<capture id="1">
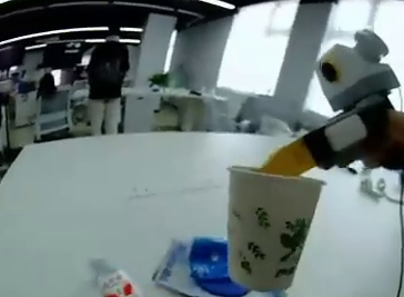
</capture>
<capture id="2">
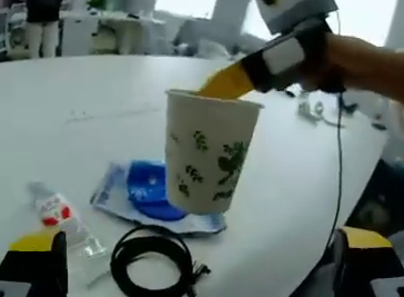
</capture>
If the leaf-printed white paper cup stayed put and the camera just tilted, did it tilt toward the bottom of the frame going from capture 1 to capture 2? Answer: Yes.
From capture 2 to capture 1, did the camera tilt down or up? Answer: Up.
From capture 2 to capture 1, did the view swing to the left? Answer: Yes.
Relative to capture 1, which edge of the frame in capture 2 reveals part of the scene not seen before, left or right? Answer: Right.
